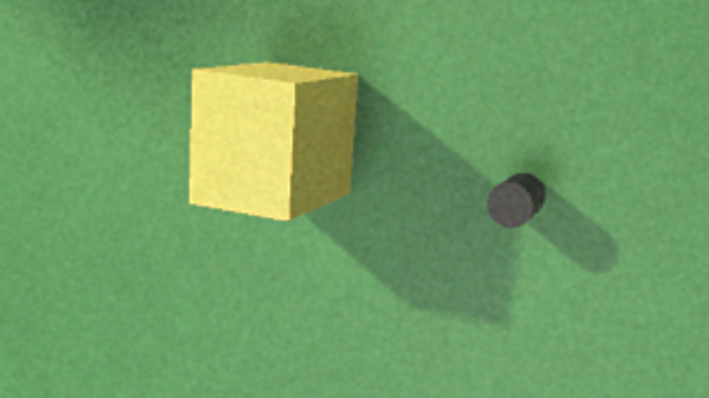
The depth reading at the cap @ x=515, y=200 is 301 millimetres.
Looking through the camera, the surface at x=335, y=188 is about 335 millimetres away.
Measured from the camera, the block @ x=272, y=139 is 301 millimetres away.
